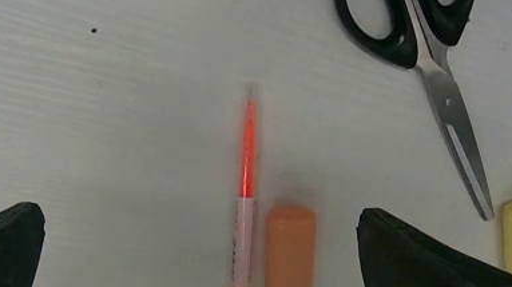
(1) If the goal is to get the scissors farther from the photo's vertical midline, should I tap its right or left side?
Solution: left
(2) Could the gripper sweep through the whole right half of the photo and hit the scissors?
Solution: yes
